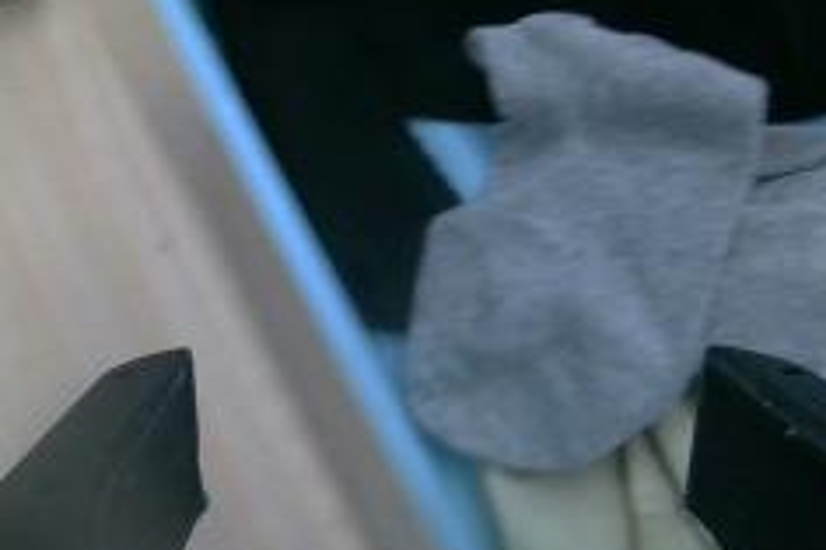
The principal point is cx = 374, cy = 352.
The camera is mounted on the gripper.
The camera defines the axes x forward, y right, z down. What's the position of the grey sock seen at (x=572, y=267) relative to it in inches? [8.0, 2.1, -0.9]
